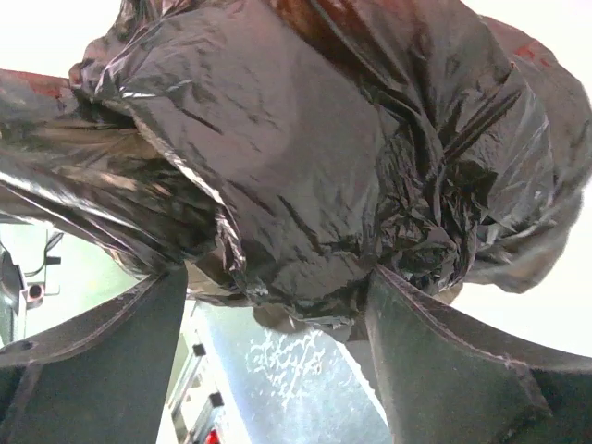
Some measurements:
[request] What distance is the spot at pixel (222, 351) from the camera at (centimetres)? Number only.
[reply] 83.1
[request] need distance the spot at pixel (339, 291) to the spot at pixel (47, 379)
[centimetres] Number only.
[reply] 9.7
[request] the depth at the spot at pixel (47, 379) (centimetres)? Number only.
[reply] 5.5
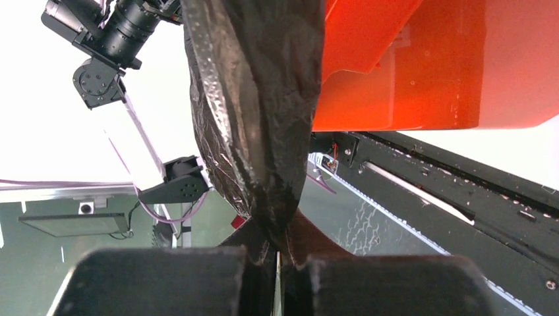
[request] What distance is the spot at pixel (58, 24) from the camera at (centimetres)? Number only.
[reply] 40.0
[request] need distance the spot at pixel (58, 24) to the spot at pixel (91, 168)
[centimetres] Number only.
[reply] 48.5
[request] the depth at the spot at pixel (455, 149) (centimetres)? Number only.
[reply] 44.2
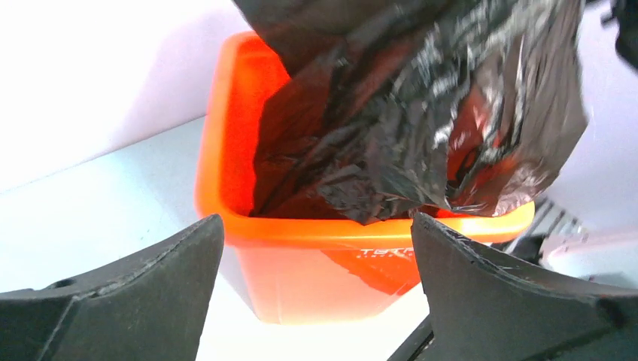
[request] What distance is the spot at pixel (38, 229) from the camera at (centimetres)? Number only.
[reply] 60.7
[request] need distance the spot at pixel (272, 78) to the spot at pixel (38, 229)
[centimetres] Number only.
[reply] 55.3
[request] the depth at the spot at pixel (105, 277) (centimetres)? Number only.
[reply] 7.8
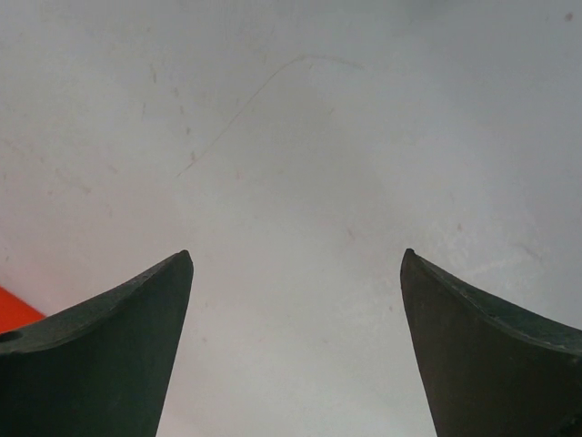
[request] What distance is the spot at pixel (287, 139) from the camera at (centimetres)? Number only.
[reply] 25.0
[request] need distance the spot at pixel (523, 224) to the spot at pixel (287, 139)
[centimetres] Number only.
[reply] 14.7
[request] the depth at the spot at pixel (479, 320) (centimetres)? Number only.
[reply] 8.7
